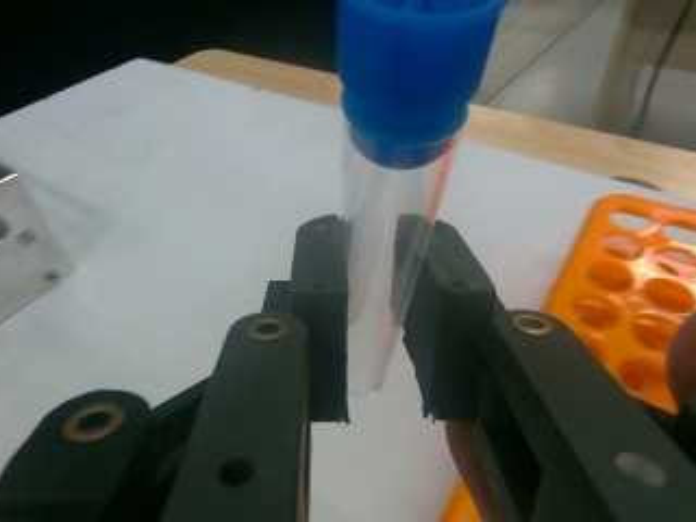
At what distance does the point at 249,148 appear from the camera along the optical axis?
1.295ft

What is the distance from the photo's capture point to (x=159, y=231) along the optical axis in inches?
12.66

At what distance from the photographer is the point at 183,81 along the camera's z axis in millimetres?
507

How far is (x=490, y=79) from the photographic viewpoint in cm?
204.0

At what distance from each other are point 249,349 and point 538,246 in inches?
9.99

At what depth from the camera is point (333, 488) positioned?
0.19 meters

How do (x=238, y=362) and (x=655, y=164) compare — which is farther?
(x=655, y=164)

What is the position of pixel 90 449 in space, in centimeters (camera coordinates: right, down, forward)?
(-2.9, 2.2, 5.3)

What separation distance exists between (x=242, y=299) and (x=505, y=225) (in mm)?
170

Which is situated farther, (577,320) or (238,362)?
(577,320)

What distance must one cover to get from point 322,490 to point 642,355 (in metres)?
0.13

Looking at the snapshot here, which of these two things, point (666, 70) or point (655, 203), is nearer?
point (655, 203)

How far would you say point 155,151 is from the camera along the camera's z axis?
402 millimetres

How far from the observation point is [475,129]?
429 mm

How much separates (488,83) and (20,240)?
2059mm

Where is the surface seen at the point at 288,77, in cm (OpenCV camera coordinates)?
(-6.9, -21.2, 54.3)

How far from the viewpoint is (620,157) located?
38.2 cm

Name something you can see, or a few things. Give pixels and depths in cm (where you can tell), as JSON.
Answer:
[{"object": "orange rack", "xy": [640, 283], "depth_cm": 19.6}, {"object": "blue cap", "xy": [401, 164]}]
